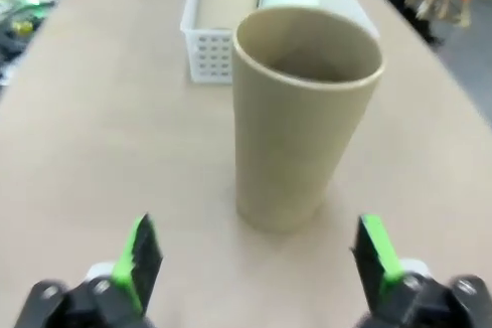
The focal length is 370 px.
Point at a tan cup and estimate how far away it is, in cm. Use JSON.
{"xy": [308, 66], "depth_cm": 24.6}
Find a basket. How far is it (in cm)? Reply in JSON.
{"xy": [207, 45], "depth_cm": 36.9}
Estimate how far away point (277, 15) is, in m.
0.23
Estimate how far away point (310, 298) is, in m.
0.24
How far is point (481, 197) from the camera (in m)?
0.32
